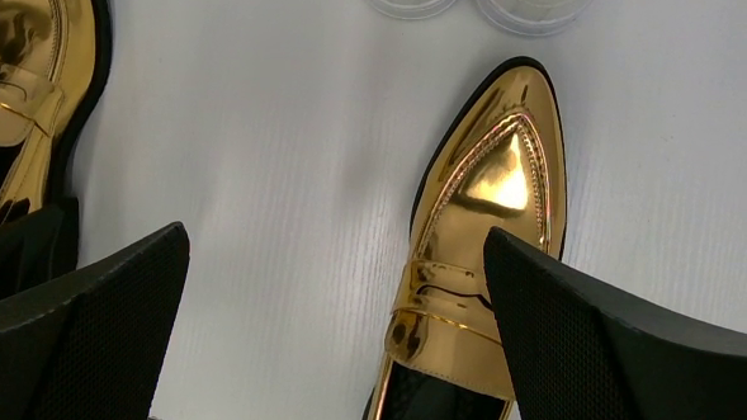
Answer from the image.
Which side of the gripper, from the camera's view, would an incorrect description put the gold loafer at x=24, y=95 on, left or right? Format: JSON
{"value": "right"}
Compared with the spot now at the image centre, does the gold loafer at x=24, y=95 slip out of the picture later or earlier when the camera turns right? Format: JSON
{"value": "earlier"}
